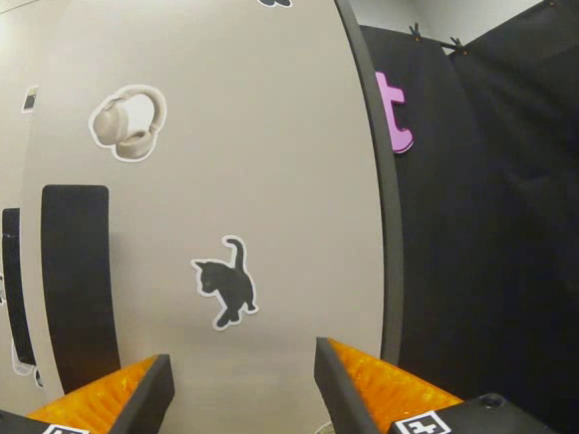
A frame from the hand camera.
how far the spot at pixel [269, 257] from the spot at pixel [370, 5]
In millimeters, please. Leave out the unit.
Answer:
1980
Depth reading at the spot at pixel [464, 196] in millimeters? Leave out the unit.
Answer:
850
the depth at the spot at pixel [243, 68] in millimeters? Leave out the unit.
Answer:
221
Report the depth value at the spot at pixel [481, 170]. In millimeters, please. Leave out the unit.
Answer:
864
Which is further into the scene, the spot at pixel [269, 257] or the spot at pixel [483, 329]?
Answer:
spot at pixel [483, 329]
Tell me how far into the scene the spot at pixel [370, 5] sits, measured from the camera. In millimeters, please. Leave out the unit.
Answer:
1458
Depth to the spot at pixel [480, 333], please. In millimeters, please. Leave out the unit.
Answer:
814
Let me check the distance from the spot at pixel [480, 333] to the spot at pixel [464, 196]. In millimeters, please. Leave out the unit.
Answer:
483
